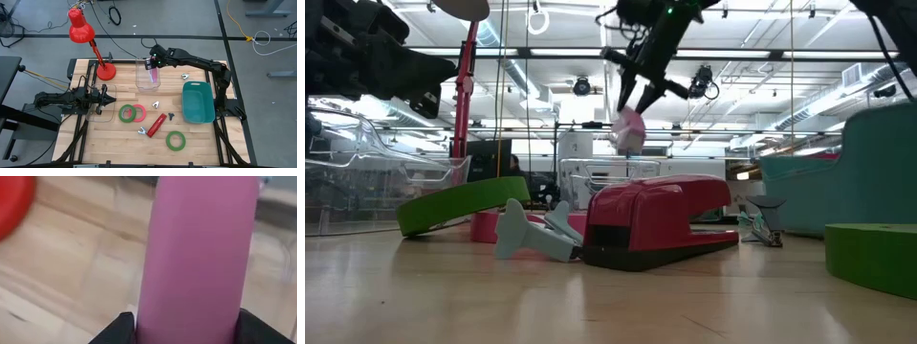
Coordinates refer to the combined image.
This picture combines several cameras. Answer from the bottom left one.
The estimated depth of the pink stapler seen at (188, 278) from the camera is 9.6 cm.
The distance between the lens and pixel (120, 234) is 37.3 cm.
Pixel (42, 285) appears at a camera distance of 38.1 cm.
